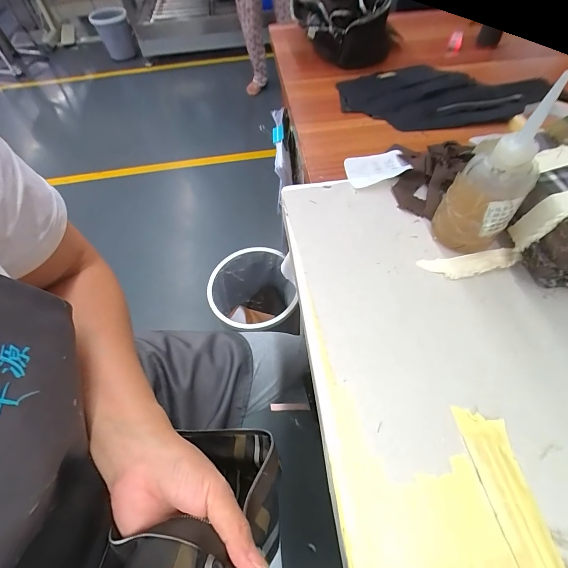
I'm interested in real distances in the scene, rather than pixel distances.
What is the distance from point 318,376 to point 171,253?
1560mm

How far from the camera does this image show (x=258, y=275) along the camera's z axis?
3.241 ft

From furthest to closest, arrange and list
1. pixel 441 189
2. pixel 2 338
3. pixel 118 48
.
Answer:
pixel 118 48 > pixel 441 189 > pixel 2 338

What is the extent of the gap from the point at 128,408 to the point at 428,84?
628 millimetres

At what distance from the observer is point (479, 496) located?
0.228 meters

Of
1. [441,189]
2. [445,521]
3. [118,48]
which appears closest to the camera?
[445,521]

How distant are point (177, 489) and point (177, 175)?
1.582 meters

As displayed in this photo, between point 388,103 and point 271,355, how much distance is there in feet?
1.541

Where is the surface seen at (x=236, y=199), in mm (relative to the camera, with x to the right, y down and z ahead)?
(-229, -411, 1506)

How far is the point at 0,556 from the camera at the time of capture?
0.579 ft

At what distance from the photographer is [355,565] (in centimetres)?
21.0

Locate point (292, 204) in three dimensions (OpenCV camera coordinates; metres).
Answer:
(0.011, -0.102, 0.400)

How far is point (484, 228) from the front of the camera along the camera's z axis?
310 mm

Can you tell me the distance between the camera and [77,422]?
225 millimetres

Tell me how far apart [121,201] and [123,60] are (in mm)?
1200

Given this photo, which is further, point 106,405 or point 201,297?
point 201,297

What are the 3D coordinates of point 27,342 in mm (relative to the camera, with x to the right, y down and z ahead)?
(-155, 35, 193)

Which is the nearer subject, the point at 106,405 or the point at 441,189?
the point at 106,405

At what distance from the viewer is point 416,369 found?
0.284 metres

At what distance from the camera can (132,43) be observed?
201.6 centimetres

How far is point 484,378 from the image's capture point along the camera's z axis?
0.274 m

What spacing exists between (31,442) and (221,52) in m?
2.226

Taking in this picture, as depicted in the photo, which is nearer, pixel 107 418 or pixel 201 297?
pixel 107 418
